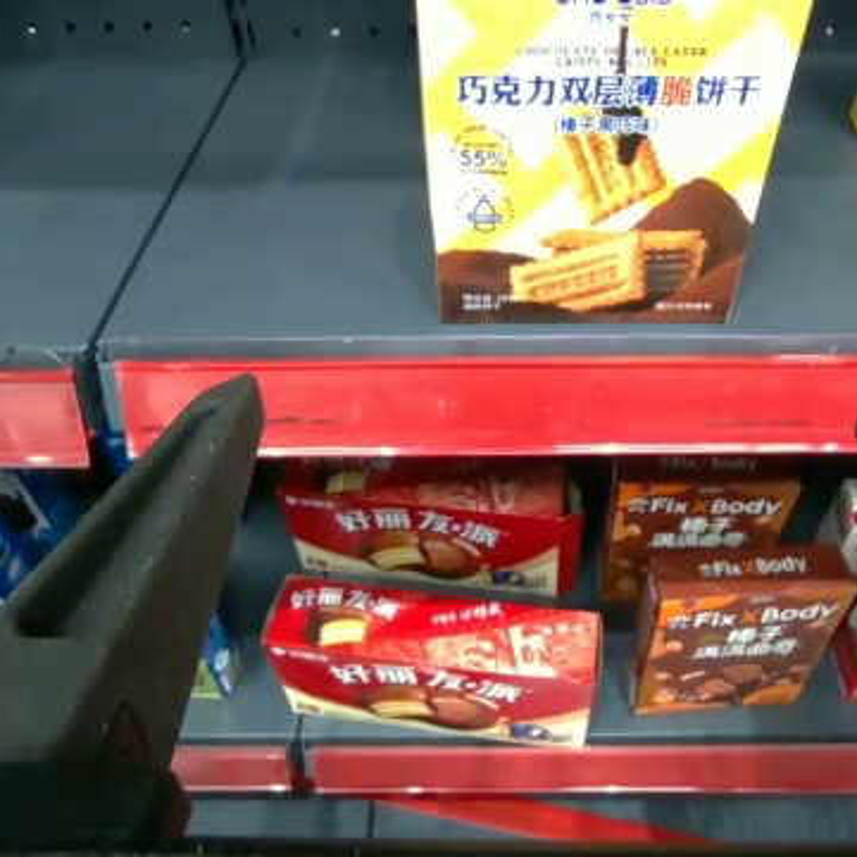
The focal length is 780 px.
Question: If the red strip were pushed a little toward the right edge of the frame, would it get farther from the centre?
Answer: yes

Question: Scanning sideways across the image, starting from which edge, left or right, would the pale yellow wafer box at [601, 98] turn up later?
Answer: left

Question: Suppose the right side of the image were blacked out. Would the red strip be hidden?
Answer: yes

